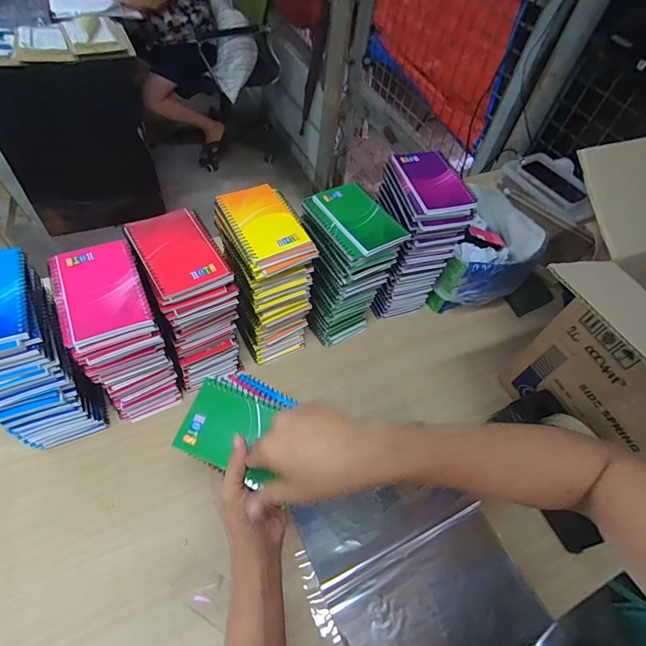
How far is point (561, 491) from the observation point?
1.070ft

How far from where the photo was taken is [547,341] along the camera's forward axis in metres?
0.628

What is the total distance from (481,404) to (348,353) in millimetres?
253

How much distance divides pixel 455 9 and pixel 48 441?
1622 millimetres

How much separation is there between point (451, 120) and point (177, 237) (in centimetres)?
130.5

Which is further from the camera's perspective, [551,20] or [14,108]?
[14,108]

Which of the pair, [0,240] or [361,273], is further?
[0,240]

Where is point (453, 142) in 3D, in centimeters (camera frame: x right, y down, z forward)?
(47.5, -66.3, 148.9)

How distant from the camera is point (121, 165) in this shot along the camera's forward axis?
2.085 m

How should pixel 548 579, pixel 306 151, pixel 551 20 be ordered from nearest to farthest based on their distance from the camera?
pixel 548 579 < pixel 551 20 < pixel 306 151

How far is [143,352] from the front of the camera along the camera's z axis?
474 mm

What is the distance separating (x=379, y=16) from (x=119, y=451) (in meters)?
1.923

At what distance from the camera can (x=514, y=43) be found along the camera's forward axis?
3.776ft

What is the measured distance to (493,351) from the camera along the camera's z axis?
0.766 meters

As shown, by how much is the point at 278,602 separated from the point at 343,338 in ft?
1.469

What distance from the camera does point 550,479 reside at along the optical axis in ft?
1.080

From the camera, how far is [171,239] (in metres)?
0.491

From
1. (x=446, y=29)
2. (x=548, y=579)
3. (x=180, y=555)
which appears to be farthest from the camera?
(x=446, y=29)

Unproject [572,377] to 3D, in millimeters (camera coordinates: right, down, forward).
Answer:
(367, 82, 600)

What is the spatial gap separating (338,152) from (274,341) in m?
2.016

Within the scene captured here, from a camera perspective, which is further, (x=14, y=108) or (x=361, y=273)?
(x=14, y=108)

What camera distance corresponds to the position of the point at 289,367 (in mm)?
702

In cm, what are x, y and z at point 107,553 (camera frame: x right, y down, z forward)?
(-28.5, 30.4, 50.4)
